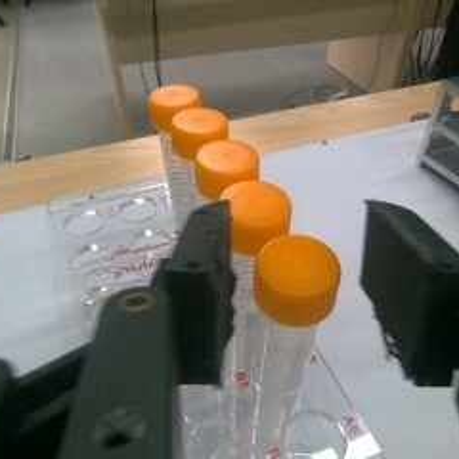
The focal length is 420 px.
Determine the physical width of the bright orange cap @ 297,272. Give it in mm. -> Close to 18 mm.
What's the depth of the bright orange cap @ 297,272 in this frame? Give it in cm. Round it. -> Maybe 9 cm.
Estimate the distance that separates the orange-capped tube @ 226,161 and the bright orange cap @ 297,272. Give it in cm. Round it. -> About 5 cm, straight-line.
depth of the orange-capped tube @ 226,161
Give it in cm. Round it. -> Somewhere near 13 cm.
